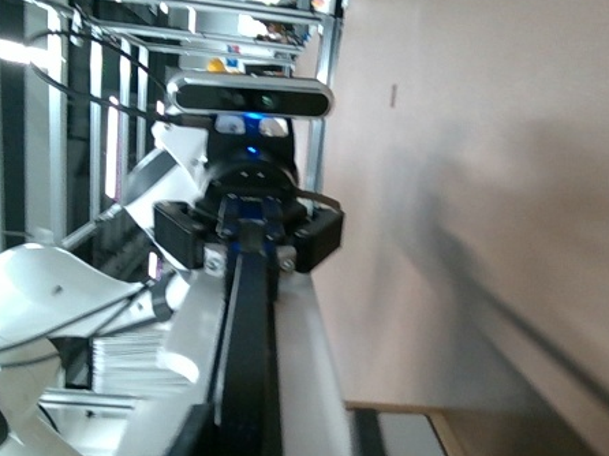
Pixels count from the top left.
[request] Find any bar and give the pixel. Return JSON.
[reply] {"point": [242, 380]}
